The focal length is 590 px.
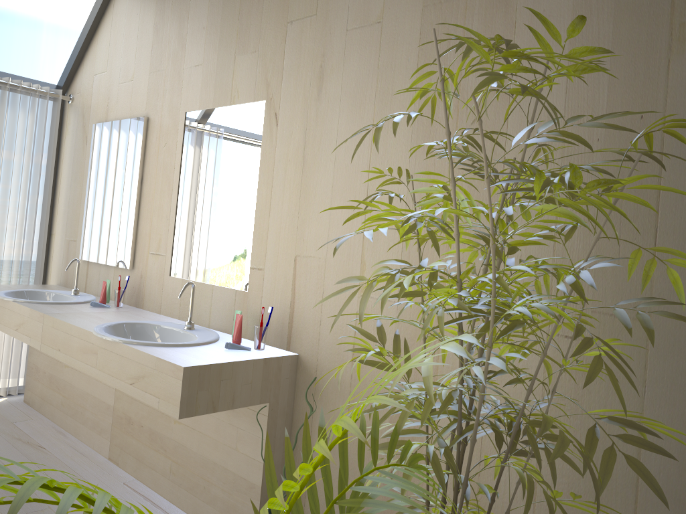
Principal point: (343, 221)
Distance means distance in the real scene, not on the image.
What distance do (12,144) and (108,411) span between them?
1.90m

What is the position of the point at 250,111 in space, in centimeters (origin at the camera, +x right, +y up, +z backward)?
(-43, 51, -274)

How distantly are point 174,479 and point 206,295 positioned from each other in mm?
833

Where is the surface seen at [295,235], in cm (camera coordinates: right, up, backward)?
(-20, -6, -246)

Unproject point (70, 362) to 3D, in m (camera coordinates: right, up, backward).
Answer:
(-1.19, -0.62, -2.59)

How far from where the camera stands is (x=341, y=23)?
2.38m

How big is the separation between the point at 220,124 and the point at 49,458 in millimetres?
1920

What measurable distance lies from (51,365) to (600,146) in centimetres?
340

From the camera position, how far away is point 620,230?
1596mm

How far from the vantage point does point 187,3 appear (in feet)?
10.5

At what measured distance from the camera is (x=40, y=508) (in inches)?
99.1

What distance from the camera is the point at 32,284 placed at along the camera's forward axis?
12.8ft

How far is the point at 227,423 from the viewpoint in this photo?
245 cm

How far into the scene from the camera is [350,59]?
233 centimetres

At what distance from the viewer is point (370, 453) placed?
2103 mm

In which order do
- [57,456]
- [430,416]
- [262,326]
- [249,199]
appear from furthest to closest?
[57,456], [249,199], [262,326], [430,416]

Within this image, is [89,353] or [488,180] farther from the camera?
[89,353]

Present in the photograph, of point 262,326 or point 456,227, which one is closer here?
point 456,227

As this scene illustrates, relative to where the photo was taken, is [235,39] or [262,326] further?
[235,39]

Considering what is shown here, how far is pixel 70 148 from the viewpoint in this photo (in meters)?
4.07

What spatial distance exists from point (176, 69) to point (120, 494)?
2.13m

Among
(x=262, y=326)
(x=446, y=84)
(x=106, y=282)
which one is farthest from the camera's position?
(x=106, y=282)

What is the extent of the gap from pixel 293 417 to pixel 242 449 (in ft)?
0.79
